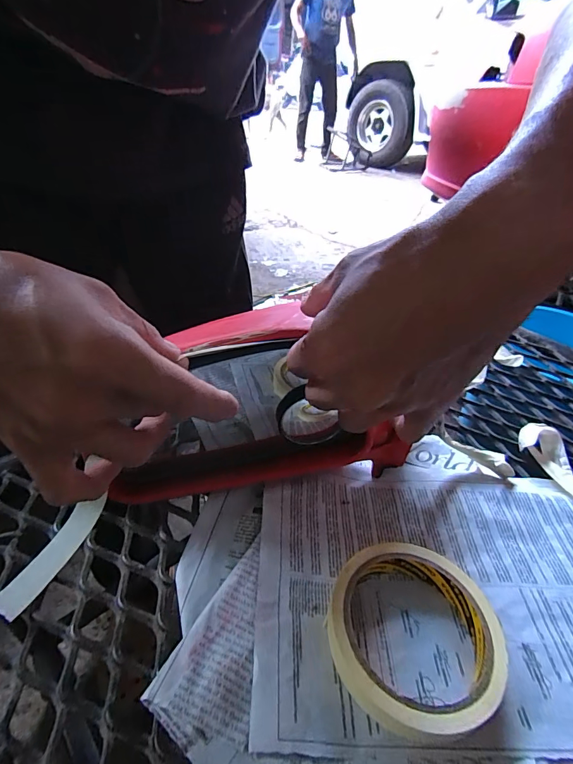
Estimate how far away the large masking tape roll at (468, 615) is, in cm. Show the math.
Opposite edges: (416, 546), (416, 741)
Physical size: about 11.3 cm
Apparent size = 741 - 546 = 195 px
Focal length: about 400 px
Depth = focal length * physical size / apparent size = 400 * 11.3 / 195 = 23.2 cm
